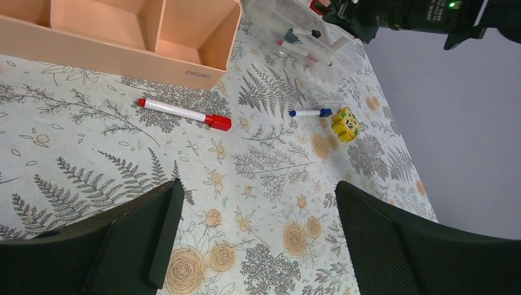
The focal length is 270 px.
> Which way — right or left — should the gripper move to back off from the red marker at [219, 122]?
right
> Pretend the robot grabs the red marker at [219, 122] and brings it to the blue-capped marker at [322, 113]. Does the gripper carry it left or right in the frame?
right
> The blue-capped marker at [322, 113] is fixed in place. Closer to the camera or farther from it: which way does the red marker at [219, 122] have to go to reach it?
farther
